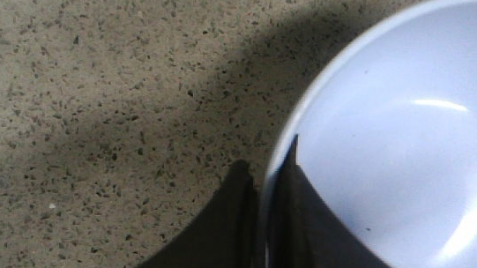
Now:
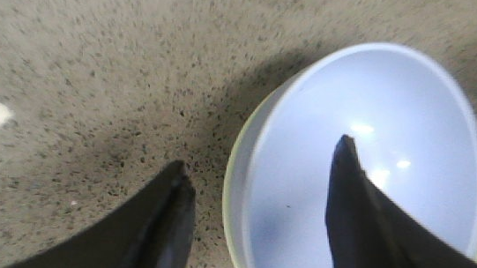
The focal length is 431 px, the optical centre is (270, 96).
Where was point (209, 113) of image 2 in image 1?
[224, 93]
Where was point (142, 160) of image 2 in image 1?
[140, 152]
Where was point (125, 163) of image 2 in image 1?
[118, 155]
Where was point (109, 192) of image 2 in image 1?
[98, 193]
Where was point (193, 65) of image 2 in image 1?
[205, 32]
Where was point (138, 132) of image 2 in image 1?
[135, 116]
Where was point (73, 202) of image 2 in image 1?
[51, 205]
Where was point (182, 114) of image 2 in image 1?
[190, 93]
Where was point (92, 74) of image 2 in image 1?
[75, 41]
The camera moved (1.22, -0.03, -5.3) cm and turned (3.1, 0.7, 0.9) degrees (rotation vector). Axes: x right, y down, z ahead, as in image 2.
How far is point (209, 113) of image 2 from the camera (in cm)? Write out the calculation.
In image 1: (224, 93)
Lens distortion: small
Corrected for the turn = (224, 93) rotated by (-3.1, -0.7, -0.9) degrees = (219, 117)
Shift in x = 219 - 209 = 10 px
Pixels from centre = 219 - 270 = -51 px
Depth = (focal length * move right - pixels from centre * move ahead) / shift = (431 * 1.22 - (-51) * (-5.3)) / 10 = (525.82 - 270.3) / 10 = 255.52 / 10 = 25.6 cm
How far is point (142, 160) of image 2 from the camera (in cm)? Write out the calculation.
In image 1: (140, 152)
Lens distortion: small
Corrected for the turn = (140, 152) rotated by (-3.1, -0.7, -0.9) degrees = (134, 178)
Shift in y = 178 - 160 = 18 px
Pixels from centre = 178 - 96 = 82 px
Depth = (focal length * move down - pixels from centre * move ahead) / shift = (431 * (-0.03) - 82 * (-5.3)) / 18 = (-12.93 - (-434.6)) / 18 = 421.67 / 18 = 23.4 cm
